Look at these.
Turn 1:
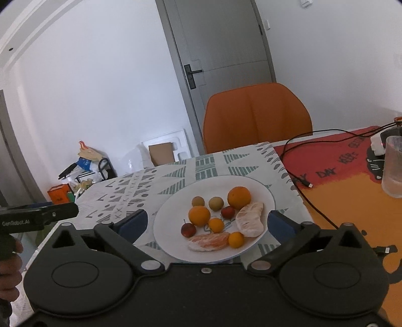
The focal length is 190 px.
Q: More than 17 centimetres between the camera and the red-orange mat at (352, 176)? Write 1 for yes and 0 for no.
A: 1
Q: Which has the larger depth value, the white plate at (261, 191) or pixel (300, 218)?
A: The white plate at (261, 191)
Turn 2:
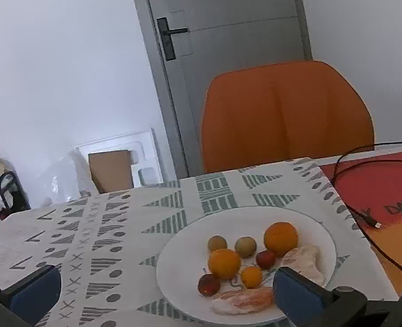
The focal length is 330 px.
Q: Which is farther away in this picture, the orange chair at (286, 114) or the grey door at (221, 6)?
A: The grey door
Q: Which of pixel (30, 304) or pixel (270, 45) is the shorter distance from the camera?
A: Pixel (30, 304)
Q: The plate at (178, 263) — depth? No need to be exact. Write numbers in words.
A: Thirty-eight centimetres
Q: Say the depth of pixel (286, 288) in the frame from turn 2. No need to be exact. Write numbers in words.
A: Eleven centimetres
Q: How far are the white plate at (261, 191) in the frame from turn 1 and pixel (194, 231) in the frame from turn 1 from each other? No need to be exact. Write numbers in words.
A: Thirteen centimetres
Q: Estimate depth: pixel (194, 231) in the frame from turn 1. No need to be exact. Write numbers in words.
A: Thirty centimetres
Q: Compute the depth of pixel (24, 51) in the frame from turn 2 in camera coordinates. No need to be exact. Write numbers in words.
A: One hundred sixty-two centimetres
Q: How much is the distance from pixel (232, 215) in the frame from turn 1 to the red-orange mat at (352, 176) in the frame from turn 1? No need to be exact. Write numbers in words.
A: Twenty-eight centimetres
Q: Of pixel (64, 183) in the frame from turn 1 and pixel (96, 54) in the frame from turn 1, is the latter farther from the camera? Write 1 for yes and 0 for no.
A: 0
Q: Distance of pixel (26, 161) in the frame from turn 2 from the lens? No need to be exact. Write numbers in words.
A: One hundred eighty-five centimetres
